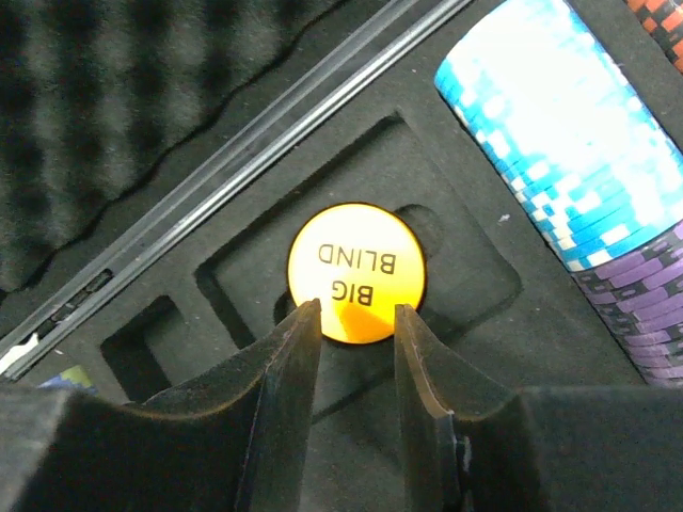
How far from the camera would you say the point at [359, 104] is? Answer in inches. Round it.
Its depth is about 6 inches.
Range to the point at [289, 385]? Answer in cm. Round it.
Its depth is about 10 centimetres.
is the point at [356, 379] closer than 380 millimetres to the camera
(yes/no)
Yes.
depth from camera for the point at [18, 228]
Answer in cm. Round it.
It's 17 centimetres away.
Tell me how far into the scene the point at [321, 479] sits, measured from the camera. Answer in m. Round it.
Its depth is about 0.16 metres.
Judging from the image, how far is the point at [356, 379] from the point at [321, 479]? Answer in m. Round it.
They're about 0.03 metres apart.
